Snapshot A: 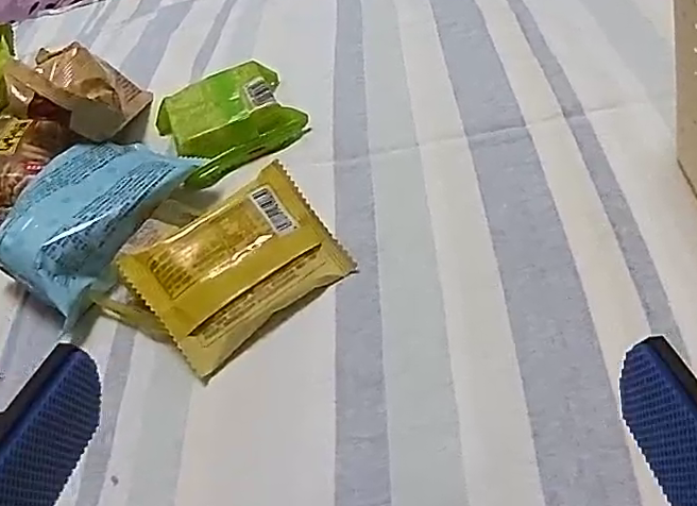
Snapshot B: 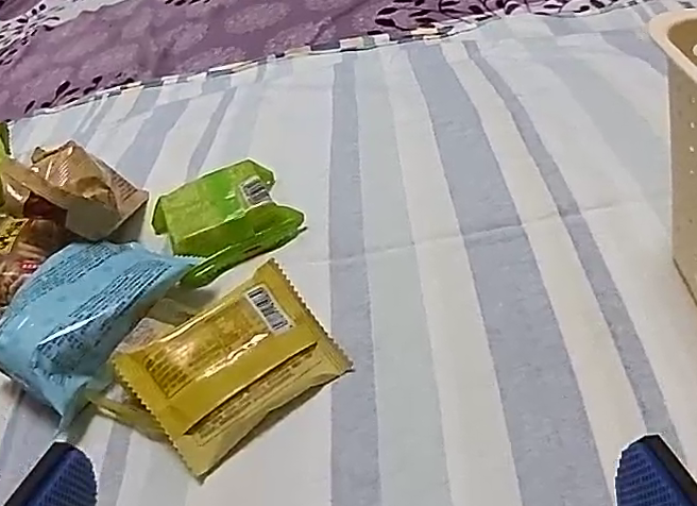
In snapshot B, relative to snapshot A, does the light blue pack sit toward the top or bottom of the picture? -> Bottom.
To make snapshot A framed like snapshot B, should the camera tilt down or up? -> Up.
